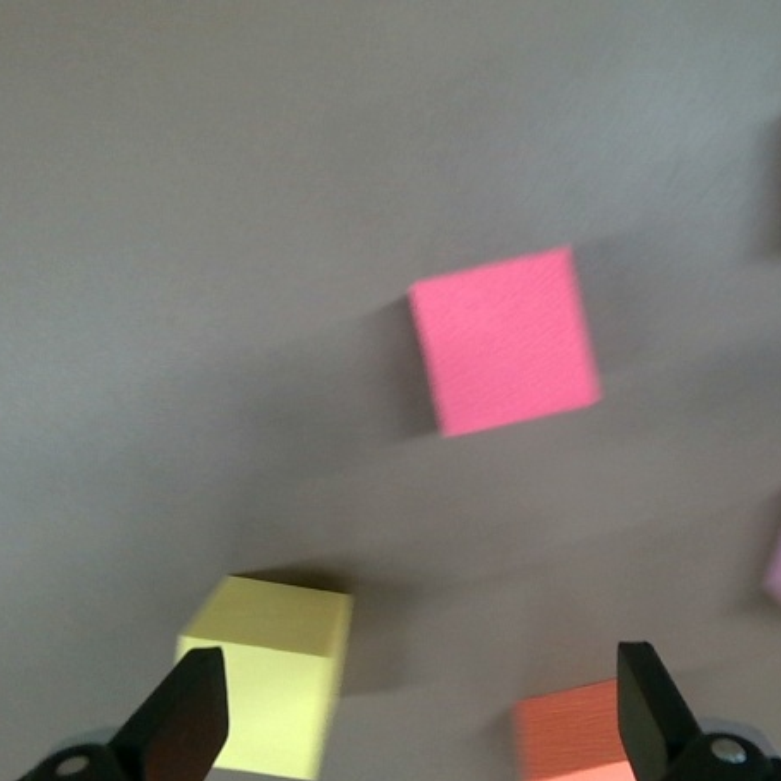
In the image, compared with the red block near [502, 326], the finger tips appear lower.
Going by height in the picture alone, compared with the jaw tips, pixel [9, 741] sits lower.
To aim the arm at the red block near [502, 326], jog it 3cm right and 8cm up.
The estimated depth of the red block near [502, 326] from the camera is 25cm.
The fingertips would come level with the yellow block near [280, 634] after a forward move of 12cm.
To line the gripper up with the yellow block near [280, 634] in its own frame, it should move 7cm left and 5cm down.
